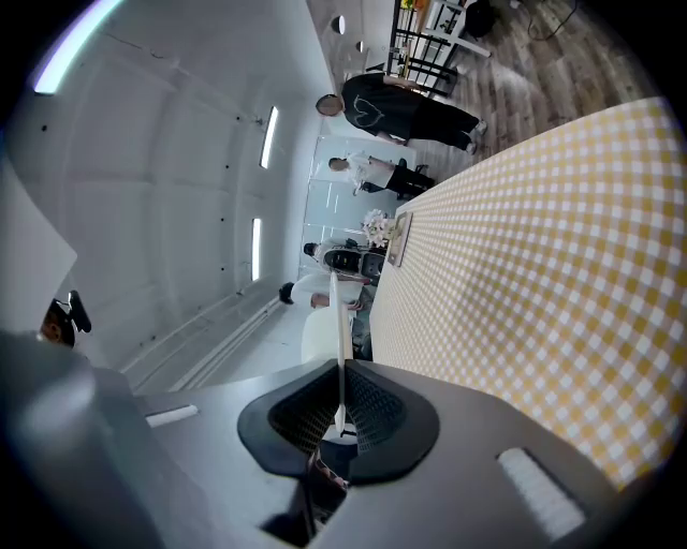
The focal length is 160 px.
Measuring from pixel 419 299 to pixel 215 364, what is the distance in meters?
2.74

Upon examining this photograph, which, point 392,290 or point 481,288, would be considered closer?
point 481,288

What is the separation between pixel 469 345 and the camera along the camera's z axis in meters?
0.21

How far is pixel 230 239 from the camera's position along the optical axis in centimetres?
293.0

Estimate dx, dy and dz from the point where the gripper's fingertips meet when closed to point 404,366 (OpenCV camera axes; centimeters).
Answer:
(18.8, 20.7, 32.2)

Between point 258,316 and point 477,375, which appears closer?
point 477,375

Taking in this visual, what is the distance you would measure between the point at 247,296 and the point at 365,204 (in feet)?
11.57

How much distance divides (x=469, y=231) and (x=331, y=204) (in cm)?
371.1

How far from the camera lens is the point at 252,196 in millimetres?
3253

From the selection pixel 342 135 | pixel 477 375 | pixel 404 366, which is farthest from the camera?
pixel 342 135

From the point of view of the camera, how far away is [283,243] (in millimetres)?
3916

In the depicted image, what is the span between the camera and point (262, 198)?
11.842 feet

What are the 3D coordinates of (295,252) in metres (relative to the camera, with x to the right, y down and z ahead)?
(-1.182, -0.651, 3.944)

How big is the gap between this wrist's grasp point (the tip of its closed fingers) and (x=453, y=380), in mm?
255

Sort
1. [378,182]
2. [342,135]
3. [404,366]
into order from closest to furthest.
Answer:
1. [404,366]
2. [378,182]
3. [342,135]

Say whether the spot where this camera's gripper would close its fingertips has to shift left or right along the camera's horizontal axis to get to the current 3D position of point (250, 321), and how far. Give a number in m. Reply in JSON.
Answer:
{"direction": "left", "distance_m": 1.709}

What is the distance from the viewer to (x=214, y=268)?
276.2cm

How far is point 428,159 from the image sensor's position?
2.29m

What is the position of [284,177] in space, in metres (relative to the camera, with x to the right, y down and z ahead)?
(-1.421, -2.487, 3.481)

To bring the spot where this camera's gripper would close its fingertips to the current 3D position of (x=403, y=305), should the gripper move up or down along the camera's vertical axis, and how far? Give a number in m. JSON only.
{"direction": "down", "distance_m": 0.044}

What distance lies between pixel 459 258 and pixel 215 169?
375.7 centimetres

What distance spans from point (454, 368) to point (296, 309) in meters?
4.29

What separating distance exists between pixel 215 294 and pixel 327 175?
361.5 cm

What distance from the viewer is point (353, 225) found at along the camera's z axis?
3617 mm

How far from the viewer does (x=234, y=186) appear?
260.6 cm

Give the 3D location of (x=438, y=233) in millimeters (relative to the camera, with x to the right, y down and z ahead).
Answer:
(254, -121, 386)

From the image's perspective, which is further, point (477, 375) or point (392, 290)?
point (392, 290)
